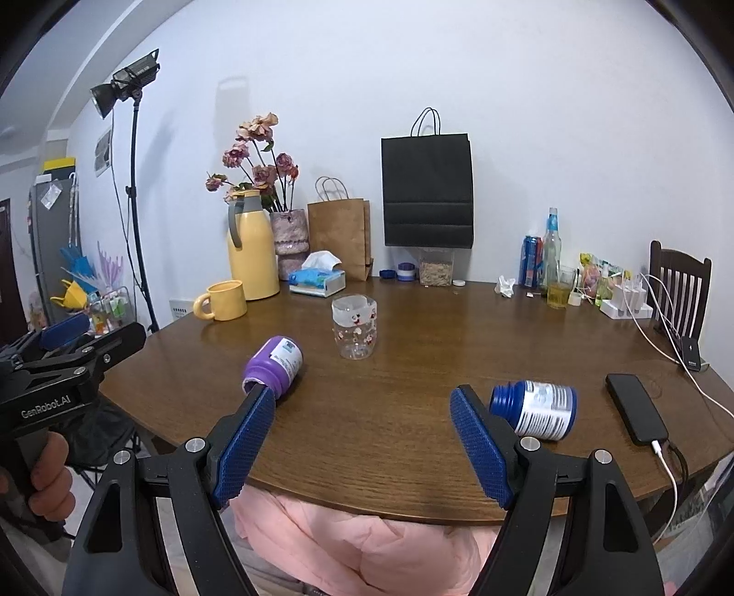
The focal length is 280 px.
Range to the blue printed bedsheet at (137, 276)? This photo doesn't show any blue printed bedsheet.
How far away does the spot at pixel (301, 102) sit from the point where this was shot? 79.6 cm
